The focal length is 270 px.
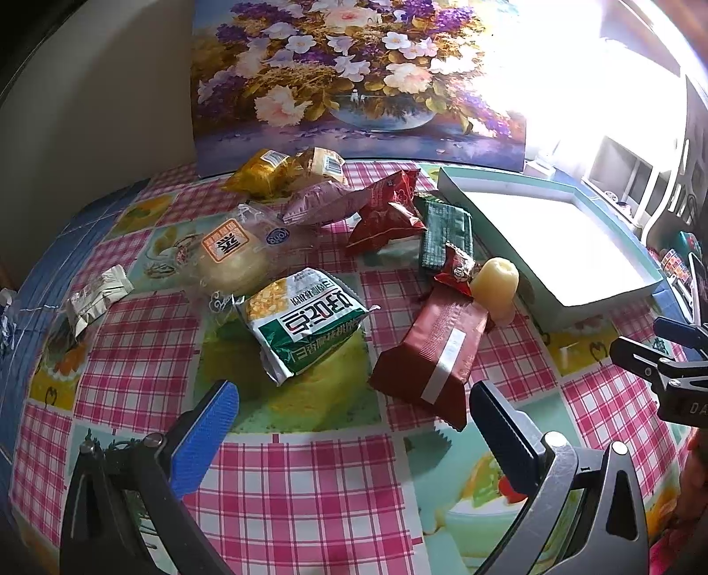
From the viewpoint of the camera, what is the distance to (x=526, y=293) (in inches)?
7.32

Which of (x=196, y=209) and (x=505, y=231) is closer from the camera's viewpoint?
(x=505, y=231)

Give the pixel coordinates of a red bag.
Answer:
[387, 212]

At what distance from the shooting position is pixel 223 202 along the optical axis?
0.997ft

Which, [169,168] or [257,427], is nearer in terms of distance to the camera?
[257,427]

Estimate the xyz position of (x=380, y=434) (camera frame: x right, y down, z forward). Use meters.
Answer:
(0.015, 0.070, 0.133)

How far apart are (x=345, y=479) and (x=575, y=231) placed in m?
0.403

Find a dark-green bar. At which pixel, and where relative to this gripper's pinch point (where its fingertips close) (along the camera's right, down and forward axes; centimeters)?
(445,232), offset (7.3, -9.0, 6.8)

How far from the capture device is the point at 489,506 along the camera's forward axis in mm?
100

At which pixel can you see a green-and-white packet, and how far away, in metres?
(305, 325), 0.146 metres

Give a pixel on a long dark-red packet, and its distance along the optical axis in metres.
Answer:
(432,354), 0.135 metres

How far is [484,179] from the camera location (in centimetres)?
31.3

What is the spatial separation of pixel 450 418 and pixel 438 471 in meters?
0.030

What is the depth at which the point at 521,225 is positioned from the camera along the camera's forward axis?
0.269 meters

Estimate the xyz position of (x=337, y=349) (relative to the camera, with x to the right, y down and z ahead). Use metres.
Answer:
(-0.010, 0.029, 0.168)

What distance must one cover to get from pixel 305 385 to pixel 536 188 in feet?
1.402

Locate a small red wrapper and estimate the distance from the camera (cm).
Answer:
[456, 270], 16.5 cm

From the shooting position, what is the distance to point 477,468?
0.380 ft

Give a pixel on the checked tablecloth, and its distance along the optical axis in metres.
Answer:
(305, 478), 0.116 metres

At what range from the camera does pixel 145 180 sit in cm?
42.2

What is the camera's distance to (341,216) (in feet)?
0.664

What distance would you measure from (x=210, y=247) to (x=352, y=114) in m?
0.325

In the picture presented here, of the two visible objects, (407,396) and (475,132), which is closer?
(407,396)
